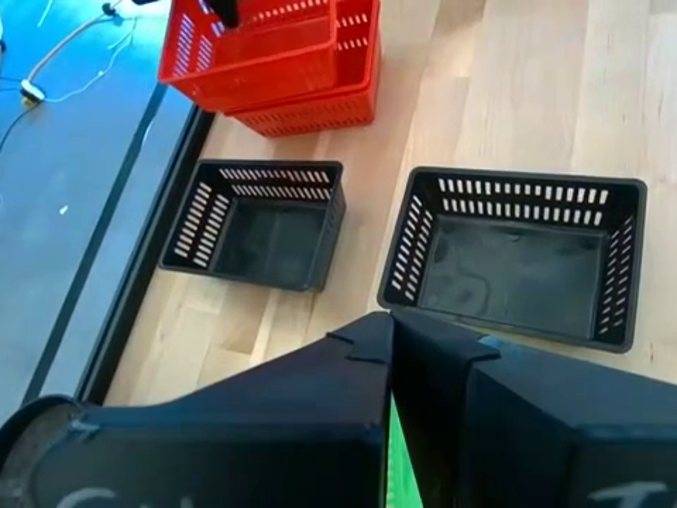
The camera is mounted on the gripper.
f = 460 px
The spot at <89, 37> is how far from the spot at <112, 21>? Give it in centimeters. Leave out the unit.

17.2

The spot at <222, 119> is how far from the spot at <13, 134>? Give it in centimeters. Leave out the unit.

269.5

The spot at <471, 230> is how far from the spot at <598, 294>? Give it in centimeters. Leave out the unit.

10.2

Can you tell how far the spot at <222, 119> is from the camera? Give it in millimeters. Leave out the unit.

550

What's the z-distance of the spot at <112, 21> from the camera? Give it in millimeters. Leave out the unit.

2627

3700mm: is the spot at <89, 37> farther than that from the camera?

no

